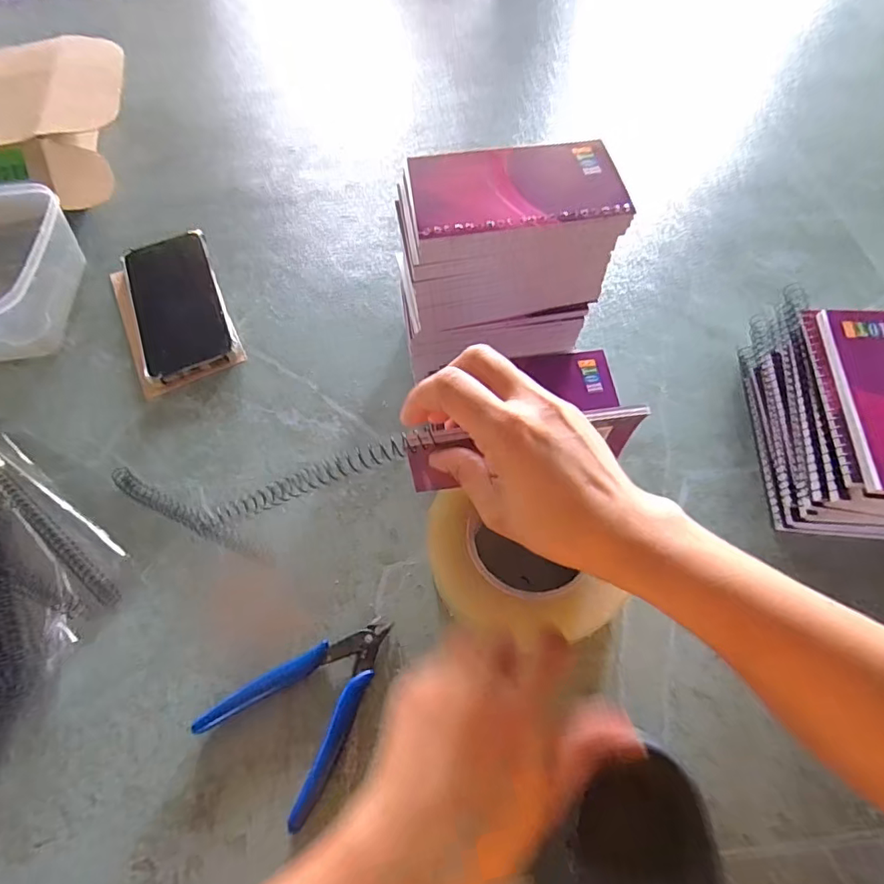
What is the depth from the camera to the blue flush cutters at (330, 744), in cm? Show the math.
Edges: (390, 624), (290, 834)
Actual span parallel to the image plane ≈ 14.8 cm
Span in the image = √((390 - 290)² + (834 - 624)²) = 233 px
Focal length ≈ 530 px
Depth = focal length · actual span / span in the image = 530 · 14.8 / 233 = 33.7 cm
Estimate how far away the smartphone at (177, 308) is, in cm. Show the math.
Edges: (148, 244), (192, 376)
Actual span parallel to the image plane ≈ 12.8 cm
Span in the image = √((192 - 148)² + (376 - 244)²) = 139 px
Depth = focal length · actual span / span in the image = 530 · 12.8 / 139 = 48.8 cm
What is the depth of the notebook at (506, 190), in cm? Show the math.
Edges: (412, 199), (618, 173)
Actual span parallel to the image plane ≈ 13.2 cm
Span in the image = √((618 - 412)² + (199 - 173)²) = 208 px
Depth = focal length · actual span / span in the image = 530 · 13.2 / 208 = 33.6 cm
